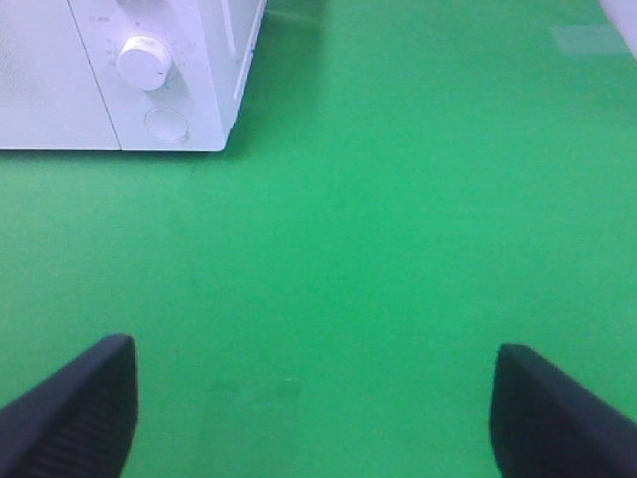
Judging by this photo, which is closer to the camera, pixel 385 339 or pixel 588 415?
pixel 588 415

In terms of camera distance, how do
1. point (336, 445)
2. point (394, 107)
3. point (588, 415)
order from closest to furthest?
point (588, 415) < point (336, 445) < point (394, 107)

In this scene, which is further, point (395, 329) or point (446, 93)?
point (446, 93)

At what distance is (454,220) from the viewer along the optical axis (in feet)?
1.585

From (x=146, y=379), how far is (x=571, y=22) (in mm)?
578

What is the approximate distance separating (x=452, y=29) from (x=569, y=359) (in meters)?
0.408

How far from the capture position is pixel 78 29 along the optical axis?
1.458 feet

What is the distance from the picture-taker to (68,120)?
1.659ft

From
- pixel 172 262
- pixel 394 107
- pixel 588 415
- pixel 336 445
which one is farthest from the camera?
pixel 394 107

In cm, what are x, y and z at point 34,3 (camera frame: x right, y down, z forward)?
(-20.0, -16.6, 43.0)

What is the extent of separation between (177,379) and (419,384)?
0.512 feet

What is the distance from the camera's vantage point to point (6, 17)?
17.28 inches

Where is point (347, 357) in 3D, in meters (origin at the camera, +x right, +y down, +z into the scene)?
(0.019, 0.078, 0.405)

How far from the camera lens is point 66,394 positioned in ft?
0.309

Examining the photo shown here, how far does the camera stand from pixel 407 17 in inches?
27.01

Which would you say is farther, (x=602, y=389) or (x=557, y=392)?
(x=602, y=389)

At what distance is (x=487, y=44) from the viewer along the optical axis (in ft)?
2.119

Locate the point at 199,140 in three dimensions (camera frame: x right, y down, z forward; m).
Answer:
(-0.102, -0.084, 0.520)

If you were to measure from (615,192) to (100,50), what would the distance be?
1.379ft

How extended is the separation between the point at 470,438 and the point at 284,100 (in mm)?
363

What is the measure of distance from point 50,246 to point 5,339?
8.3cm

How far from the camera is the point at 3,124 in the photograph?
512mm

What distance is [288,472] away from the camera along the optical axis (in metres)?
0.358
